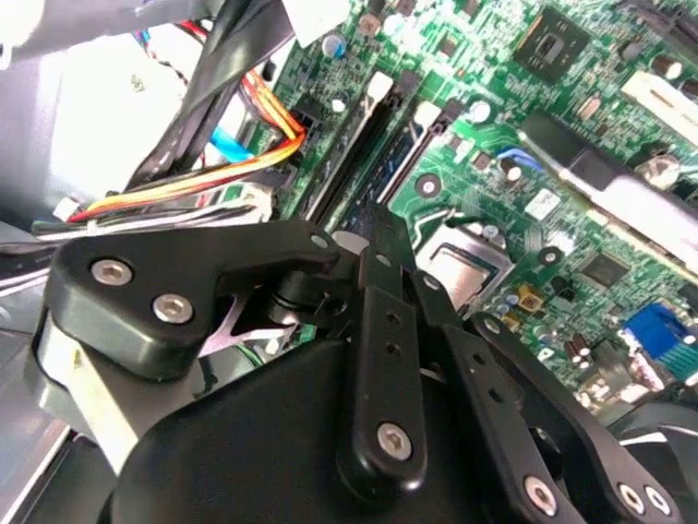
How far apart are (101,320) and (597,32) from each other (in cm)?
18.9

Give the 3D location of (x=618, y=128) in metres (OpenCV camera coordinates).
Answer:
(0.115, -0.055, 0.181)

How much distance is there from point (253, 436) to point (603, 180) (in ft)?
0.379

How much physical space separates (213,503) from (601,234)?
215mm

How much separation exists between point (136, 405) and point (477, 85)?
16.5 centimetres

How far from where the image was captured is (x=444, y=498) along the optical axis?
6.8 cm

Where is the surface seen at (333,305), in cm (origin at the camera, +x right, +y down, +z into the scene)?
(-0.4, 1.2, 11.6)

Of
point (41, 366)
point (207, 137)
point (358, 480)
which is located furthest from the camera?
point (207, 137)

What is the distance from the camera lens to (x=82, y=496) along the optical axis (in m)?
0.235

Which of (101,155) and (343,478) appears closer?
(343,478)

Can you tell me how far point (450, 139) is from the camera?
187 millimetres

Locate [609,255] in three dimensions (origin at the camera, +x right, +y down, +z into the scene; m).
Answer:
(0.131, -0.001, 0.215)

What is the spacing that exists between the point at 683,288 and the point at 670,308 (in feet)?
0.042

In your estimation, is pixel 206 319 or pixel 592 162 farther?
pixel 592 162

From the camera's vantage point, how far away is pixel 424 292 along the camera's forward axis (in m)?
0.125

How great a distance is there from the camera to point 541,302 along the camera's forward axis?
0.226m

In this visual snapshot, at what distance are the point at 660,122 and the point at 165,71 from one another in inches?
7.65

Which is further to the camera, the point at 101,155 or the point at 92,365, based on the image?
the point at 101,155

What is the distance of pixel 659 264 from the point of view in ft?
0.716

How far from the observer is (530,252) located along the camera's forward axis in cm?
21.7

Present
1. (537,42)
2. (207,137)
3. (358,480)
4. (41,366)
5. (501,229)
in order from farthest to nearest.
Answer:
(501,229)
(537,42)
(207,137)
(41,366)
(358,480)

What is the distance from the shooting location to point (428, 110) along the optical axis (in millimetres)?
160

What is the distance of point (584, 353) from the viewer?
239mm
